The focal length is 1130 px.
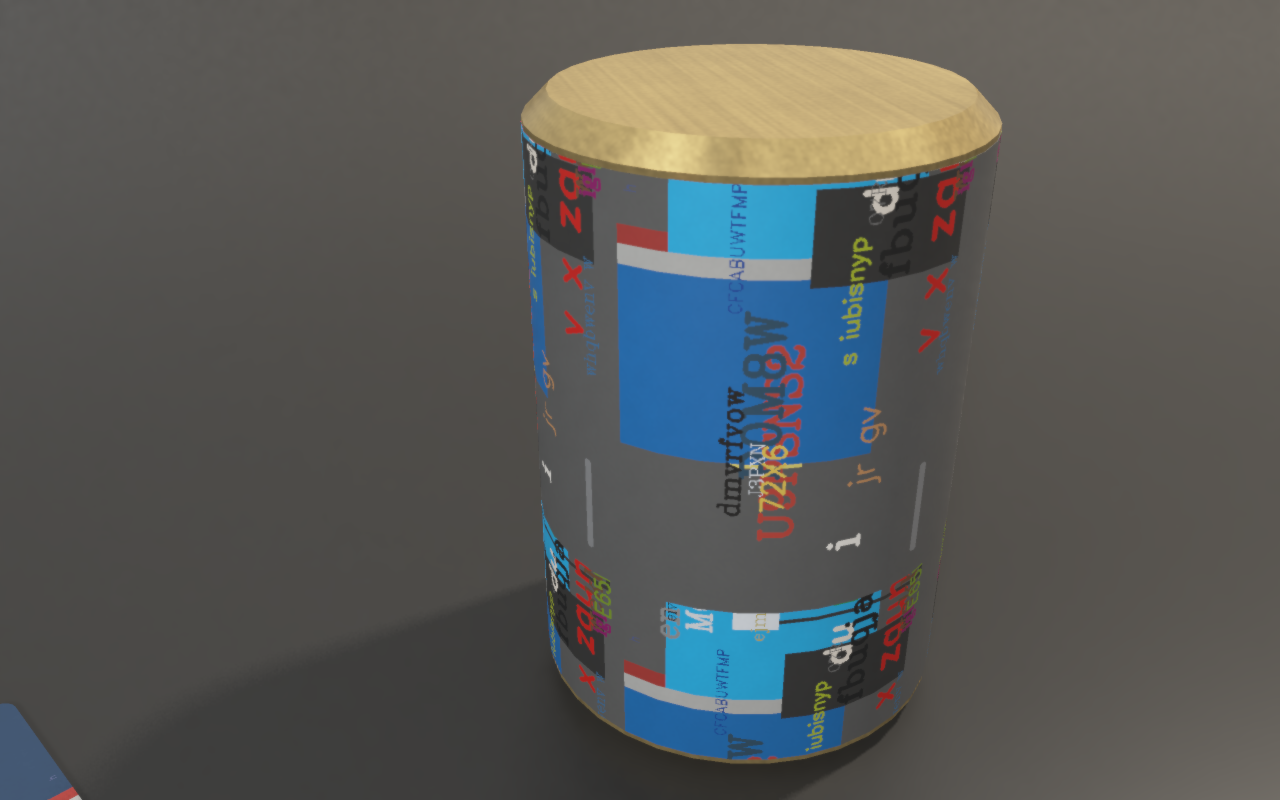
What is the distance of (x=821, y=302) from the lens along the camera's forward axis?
0.505ft

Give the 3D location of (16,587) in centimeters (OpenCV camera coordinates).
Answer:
(-13.4, 4.0, 24.4)

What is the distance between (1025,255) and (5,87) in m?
0.60

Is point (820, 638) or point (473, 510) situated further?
point (473, 510)

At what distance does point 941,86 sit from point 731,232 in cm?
4.9

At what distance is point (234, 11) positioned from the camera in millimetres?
937

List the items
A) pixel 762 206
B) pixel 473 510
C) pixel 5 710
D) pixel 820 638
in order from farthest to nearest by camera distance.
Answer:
pixel 473 510, pixel 5 710, pixel 820 638, pixel 762 206

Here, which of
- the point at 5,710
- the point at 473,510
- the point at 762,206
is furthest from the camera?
the point at 473,510

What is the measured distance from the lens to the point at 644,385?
165mm

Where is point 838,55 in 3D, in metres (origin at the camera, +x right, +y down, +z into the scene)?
(0.034, -0.059, 0.196)

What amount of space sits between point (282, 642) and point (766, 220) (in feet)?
0.46

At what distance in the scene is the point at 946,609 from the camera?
23.6 centimetres

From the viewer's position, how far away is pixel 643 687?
191 millimetres

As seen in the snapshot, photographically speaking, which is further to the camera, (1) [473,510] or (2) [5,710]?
(1) [473,510]

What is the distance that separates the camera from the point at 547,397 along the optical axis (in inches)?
7.27

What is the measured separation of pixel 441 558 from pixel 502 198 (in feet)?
0.86

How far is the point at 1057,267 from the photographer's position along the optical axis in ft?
1.34

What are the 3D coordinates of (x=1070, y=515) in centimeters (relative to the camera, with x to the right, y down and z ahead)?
(10.1, 2.7, 26.7)

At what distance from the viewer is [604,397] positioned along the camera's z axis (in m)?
0.17

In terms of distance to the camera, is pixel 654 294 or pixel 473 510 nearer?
pixel 654 294

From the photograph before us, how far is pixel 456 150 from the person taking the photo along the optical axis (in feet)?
1.81

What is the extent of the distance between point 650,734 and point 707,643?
25 mm

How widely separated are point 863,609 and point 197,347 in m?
0.25
